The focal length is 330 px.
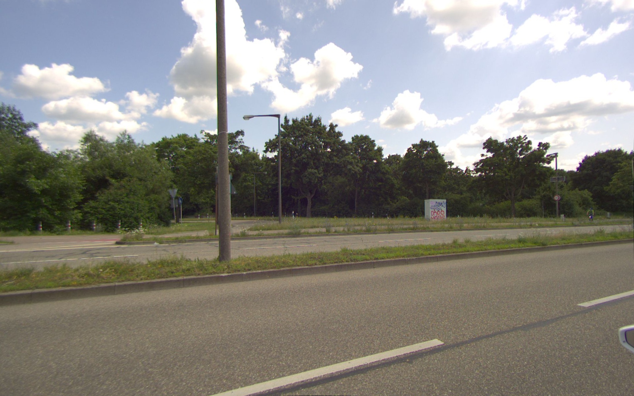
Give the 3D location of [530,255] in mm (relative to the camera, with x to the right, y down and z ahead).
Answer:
(5738, 1451, 8852)

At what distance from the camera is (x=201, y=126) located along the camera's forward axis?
34.5 m

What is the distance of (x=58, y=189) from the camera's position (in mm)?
22532

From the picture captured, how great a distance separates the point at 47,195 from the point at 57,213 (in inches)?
64.2

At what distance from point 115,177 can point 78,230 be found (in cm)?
868

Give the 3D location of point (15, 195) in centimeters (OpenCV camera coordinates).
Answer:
(-1968, -28, 2102)

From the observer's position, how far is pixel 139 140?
33539 millimetres

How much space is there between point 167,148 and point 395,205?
36.7 meters

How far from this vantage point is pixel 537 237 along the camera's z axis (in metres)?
10.9

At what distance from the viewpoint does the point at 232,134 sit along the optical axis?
1387 inches

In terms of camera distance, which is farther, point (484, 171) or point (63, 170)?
point (484, 171)

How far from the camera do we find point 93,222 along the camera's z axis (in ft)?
73.1

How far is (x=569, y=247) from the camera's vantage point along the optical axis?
33.7 ft

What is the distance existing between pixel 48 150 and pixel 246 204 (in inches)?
2080

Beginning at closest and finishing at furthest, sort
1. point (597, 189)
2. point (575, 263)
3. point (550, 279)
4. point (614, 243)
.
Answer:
point (550, 279) < point (575, 263) < point (614, 243) < point (597, 189)

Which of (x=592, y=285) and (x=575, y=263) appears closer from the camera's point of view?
(x=592, y=285)

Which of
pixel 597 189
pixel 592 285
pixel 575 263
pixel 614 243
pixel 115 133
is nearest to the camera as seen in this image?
pixel 592 285

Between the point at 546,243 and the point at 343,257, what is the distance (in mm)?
7904

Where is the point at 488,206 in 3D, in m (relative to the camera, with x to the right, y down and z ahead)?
(25.54, 0.90, 49.05)

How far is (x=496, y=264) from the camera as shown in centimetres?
746

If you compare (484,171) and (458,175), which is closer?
(484,171)

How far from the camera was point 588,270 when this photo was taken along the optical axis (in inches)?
271

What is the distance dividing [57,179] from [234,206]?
2192 inches
